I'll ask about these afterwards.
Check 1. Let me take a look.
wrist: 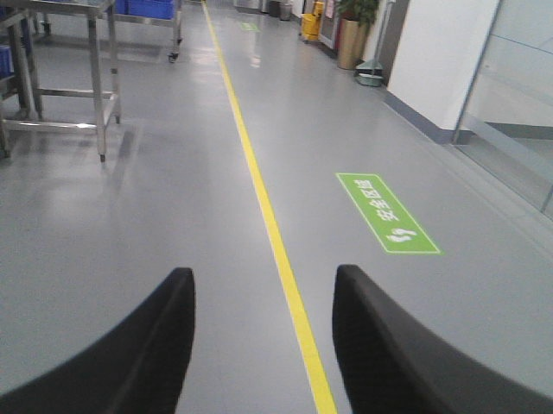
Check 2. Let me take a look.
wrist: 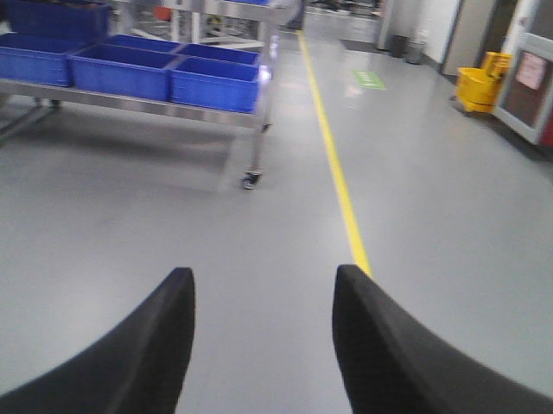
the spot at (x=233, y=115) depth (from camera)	2.05 m
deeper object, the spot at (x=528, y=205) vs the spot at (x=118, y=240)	the spot at (x=528, y=205)
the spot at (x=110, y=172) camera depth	2.20 m
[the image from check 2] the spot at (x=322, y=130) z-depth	3.08 m
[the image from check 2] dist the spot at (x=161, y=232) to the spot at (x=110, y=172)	0.60 m
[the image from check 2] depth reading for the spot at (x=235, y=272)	1.64 m
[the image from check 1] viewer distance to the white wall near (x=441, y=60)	3.22 m
